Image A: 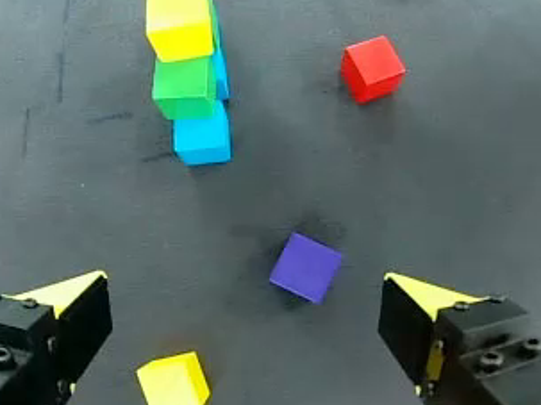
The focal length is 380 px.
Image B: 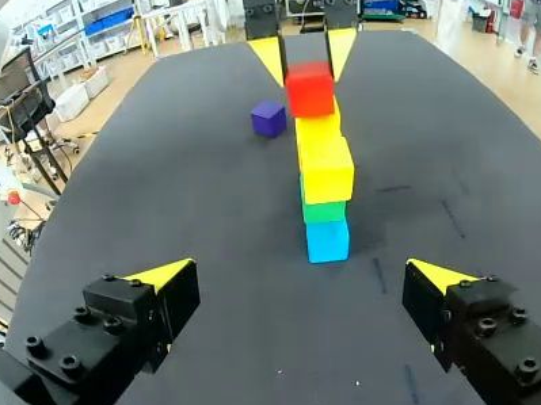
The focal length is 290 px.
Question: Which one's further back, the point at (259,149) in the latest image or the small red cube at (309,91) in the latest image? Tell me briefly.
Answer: The point at (259,149) in the latest image.

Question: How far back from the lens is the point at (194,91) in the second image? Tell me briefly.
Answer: 46 cm.

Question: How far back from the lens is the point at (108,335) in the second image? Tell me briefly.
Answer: 6 cm, roughly.

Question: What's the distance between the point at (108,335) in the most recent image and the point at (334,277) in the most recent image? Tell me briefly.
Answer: Somewhere around 18 cm.

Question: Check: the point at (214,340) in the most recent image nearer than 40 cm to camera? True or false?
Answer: True

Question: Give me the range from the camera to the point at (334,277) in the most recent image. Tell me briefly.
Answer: About 21 cm.

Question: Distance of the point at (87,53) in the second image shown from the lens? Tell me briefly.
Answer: Around 345 cm.

